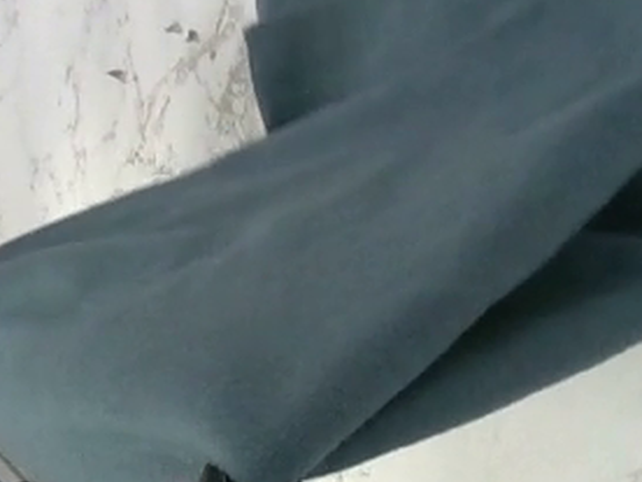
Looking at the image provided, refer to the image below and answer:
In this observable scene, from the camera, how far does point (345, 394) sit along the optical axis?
139 mm

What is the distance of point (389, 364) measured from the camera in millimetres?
144

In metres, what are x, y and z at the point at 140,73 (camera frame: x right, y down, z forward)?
(-0.100, -0.092, 0.513)

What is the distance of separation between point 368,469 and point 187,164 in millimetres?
191

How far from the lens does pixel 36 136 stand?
2.073 ft

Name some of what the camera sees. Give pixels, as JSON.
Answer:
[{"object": "shirt", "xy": [505, 145]}]

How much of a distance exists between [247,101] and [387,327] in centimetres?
30.1

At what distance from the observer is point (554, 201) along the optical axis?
19.3 centimetres

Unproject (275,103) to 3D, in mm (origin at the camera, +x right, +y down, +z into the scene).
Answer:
(-19, -55, 378)

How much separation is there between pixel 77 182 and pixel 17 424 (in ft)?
1.196

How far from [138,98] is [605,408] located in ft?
1.063

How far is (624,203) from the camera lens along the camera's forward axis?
0.805ft

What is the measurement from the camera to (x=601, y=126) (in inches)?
8.20

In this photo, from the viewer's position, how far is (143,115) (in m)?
0.513

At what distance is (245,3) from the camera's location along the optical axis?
433 mm
